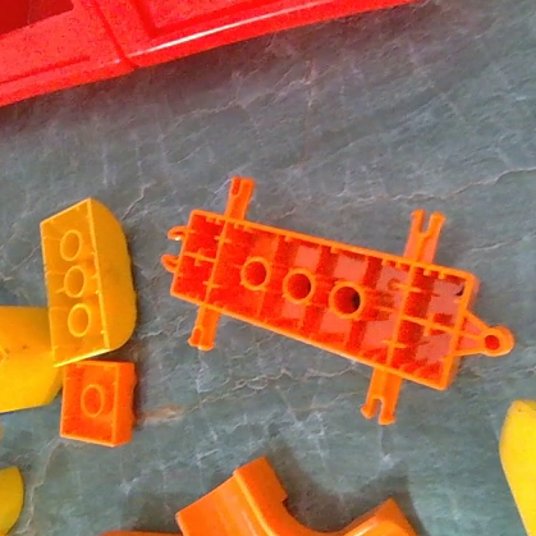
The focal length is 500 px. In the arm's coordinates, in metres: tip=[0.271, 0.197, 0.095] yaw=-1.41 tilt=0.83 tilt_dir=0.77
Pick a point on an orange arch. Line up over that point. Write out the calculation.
Orange arch: pixel (260, 516)
Going straight down, the gripper lands at: (359, 393)
Gap right in the image ~ -0.035 m
Gap up in the image ~ -0.040 m
Image right, in the arm's axes = (cos(yaw), sin(yaw)) = (cos(-1.41), sin(-1.41)) = (0.160, -0.987)
Image up, in the arm's axes = (-sin(yaw), cos(yaw)) = (0.987, 0.160)
Move = gap right * image right + gap up * image up = -0.035 * (0.160, -0.987) + (-0.040) * (0.987, 0.160) = (-0.045, 0.028) m
New position = tip + move = (0.271, 0.197) + (-0.045, 0.028) = (0.226, 0.225) m
Distance to move = sqrt((-0.045)**2 + 0.028**2) = 0.053 m
Lined up before the move (within 0.02 m)? 0.053 >= 0.02, so no
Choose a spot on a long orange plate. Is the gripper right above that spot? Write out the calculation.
Long orange plate: pixel (340, 298)
Going straight down, the gripper lands at: (359, 393)
Gap right in the image ~ -0.005 m
Gap up in the image ~ 0.027 m
Image right, in the arm's axes = (cos(yaw), sin(yaw)) = (cos(-1.41), sin(-1.41)) = (0.160, -0.987)
Image up, in the arm's axes = (-sin(yaw), cos(yaw)) = (0.987, 0.160)
Move = gap right * image right + gap up * image up = -0.005 * (0.160, -0.987) + 0.027 * (0.987, 0.160) = (0.026, 0.009) m
New position = tip + move = (0.271, 0.197) + (0.026, 0.009) = (0.297, 0.206) m
Distance to move = sqrt(0.026**2 + 0.009**2) = 0.028 m
Lined up (within 0.02 m)? 0.028 >= 0.02, so no
